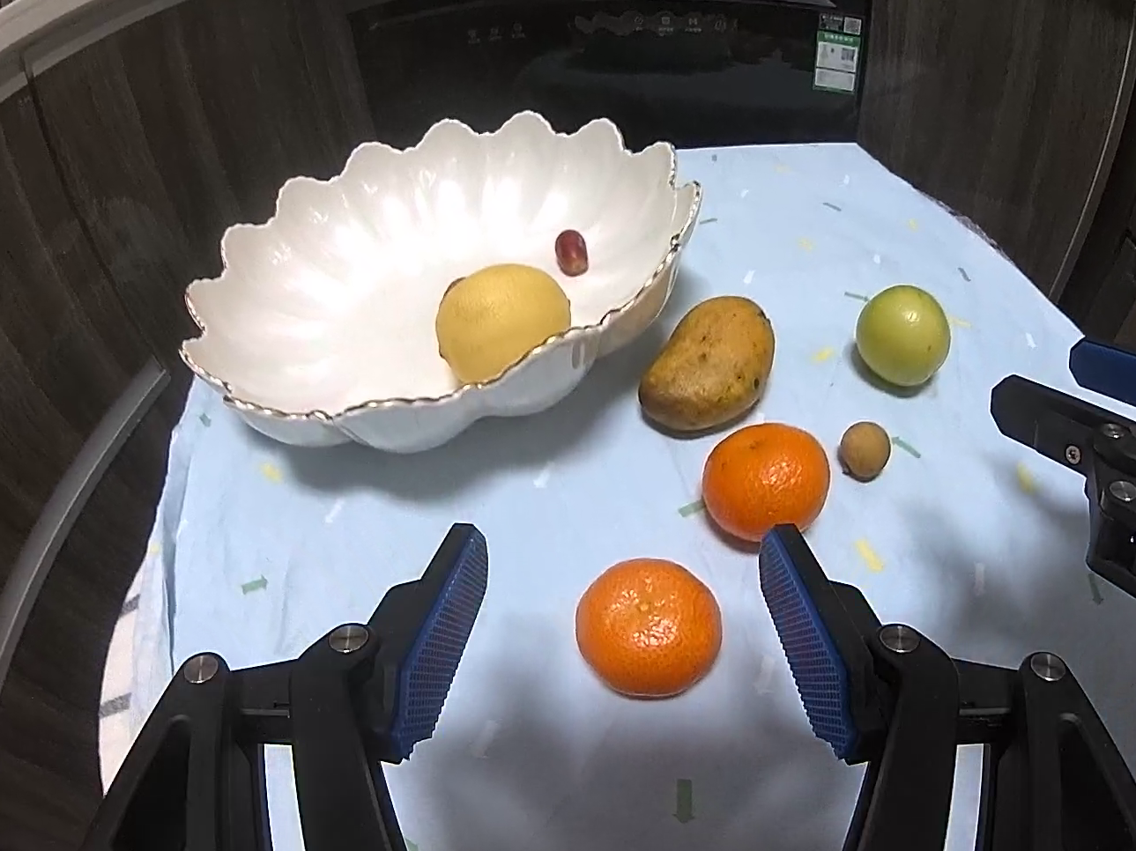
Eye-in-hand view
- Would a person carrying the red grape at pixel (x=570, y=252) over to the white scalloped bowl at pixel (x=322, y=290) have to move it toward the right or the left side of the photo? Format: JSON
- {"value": "left"}
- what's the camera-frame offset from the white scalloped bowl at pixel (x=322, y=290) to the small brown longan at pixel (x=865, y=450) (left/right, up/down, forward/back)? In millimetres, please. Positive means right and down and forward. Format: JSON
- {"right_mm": 291, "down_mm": 90, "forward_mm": -98}
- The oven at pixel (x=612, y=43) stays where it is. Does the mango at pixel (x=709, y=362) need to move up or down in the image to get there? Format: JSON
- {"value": "up"}
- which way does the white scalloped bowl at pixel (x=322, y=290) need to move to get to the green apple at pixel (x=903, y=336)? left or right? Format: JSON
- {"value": "right"}
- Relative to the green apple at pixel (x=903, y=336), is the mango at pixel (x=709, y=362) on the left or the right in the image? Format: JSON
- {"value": "left"}
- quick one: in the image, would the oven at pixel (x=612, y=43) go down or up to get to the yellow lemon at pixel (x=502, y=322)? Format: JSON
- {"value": "down"}
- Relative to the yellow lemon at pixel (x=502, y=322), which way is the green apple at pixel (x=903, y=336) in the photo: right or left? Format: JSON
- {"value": "right"}
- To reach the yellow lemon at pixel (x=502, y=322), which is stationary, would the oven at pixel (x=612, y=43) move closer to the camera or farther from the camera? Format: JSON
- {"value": "closer"}
